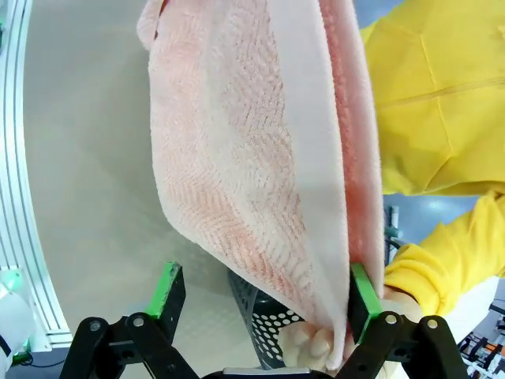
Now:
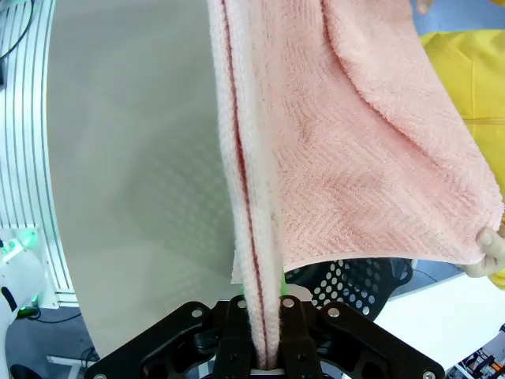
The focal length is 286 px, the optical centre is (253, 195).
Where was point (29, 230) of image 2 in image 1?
[13, 271]
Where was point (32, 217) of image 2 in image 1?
[14, 258]
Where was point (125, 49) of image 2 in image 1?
[101, 76]
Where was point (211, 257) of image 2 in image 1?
[204, 276]
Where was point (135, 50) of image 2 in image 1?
[111, 77]
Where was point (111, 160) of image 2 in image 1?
[95, 189]
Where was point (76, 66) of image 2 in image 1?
[53, 96]
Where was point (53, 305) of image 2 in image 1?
[45, 347]
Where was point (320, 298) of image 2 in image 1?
hidden
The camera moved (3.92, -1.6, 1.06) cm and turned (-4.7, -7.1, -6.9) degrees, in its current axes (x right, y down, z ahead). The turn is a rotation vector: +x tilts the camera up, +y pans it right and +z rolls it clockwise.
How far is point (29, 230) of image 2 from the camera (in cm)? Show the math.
Same point in image 1: (13, 271)
Lens distortion: too large to triangulate
Estimated depth ≈ 56.6 cm
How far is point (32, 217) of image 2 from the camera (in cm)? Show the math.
Same point in image 1: (14, 258)
Lens distortion: too large to triangulate
Estimated depth ≈ 56.7 cm
